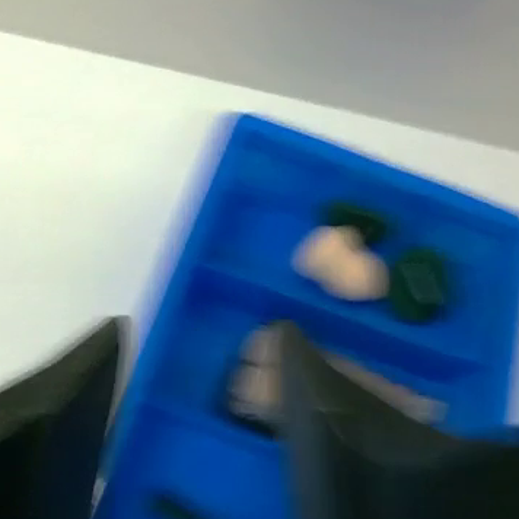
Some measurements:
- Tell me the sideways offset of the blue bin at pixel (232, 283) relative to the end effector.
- right by 0.012 meters
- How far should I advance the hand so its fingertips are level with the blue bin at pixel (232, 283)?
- 0.131 meters
